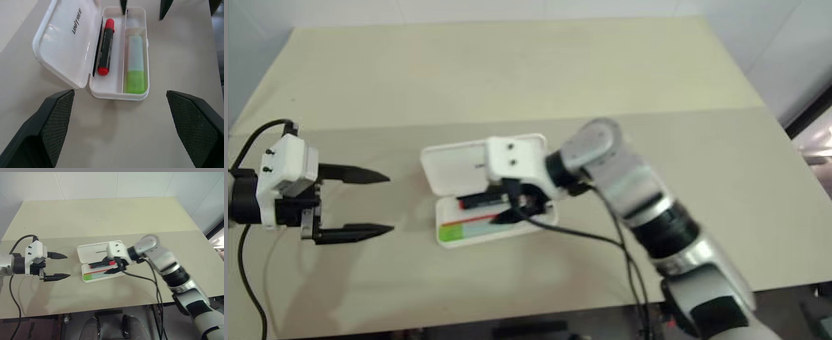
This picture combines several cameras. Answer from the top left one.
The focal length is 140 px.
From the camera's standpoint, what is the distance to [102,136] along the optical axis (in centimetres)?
19.6

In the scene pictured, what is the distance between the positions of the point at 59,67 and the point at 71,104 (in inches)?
2.96

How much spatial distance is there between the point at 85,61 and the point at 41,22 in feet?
0.26

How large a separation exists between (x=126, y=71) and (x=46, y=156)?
0.19 metres

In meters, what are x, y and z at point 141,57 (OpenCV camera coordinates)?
(0.050, -0.046, 0.237)

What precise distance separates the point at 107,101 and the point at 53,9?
14.3cm

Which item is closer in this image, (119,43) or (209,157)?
(209,157)

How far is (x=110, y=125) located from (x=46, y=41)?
13.9 centimetres

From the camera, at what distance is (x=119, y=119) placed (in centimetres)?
20.7

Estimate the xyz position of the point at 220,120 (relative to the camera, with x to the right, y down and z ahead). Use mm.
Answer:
(49, 16, 61)

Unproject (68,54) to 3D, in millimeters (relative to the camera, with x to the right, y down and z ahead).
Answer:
(-55, -38, 175)

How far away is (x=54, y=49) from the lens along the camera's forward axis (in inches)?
6.12

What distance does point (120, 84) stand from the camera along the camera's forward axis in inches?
8.71

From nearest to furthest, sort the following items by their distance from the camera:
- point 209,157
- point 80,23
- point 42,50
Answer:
point 209,157
point 42,50
point 80,23

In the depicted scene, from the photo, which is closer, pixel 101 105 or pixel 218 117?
pixel 218 117

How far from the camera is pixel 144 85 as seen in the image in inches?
8.29

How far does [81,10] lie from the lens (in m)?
0.21

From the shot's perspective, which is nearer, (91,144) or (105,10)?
(91,144)

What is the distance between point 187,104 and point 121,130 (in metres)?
0.14

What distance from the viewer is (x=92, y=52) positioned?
0.736 ft

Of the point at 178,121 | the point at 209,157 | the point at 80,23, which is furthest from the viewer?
the point at 80,23

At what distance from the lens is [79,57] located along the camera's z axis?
195 millimetres

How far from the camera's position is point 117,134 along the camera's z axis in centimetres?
19.7
